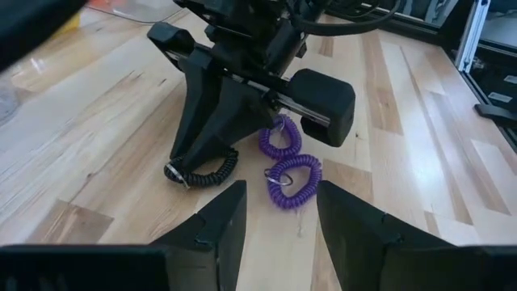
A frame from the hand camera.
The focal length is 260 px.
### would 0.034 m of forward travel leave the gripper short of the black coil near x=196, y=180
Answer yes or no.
Yes

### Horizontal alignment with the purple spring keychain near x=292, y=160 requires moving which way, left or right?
Right

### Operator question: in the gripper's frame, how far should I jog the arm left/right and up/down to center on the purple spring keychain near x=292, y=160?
1.6 cm right, 2.9 cm down

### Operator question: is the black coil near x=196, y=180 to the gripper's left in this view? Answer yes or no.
Yes

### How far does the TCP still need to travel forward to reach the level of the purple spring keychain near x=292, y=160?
10.7 cm

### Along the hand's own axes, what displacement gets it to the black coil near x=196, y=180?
5.7 cm left, 3.2 cm down, 7.6 cm forward

